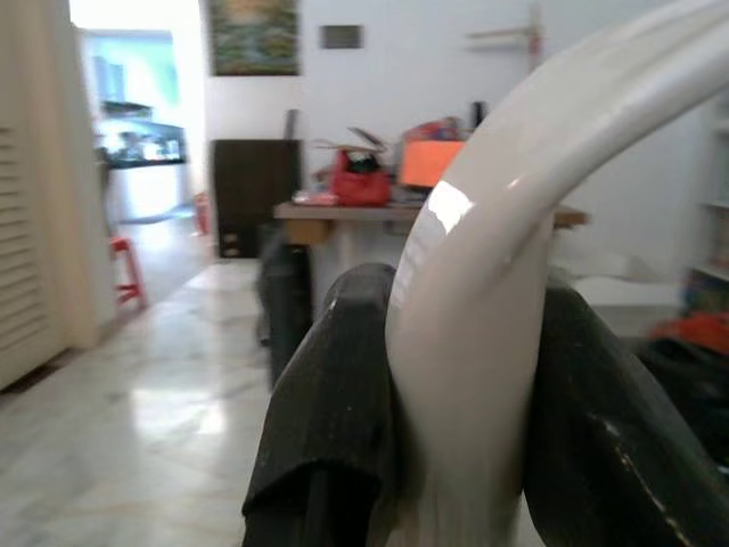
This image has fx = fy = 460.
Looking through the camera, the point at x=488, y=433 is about 6.2 centimetres away.
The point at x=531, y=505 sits 6.5 centimetres from the camera.
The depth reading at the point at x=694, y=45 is 6.6 centimetres.
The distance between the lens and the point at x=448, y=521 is 6.9 centimetres.
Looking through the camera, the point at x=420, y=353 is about 5.8 centimetres away.
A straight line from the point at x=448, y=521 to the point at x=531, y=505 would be 1.3 centimetres long.
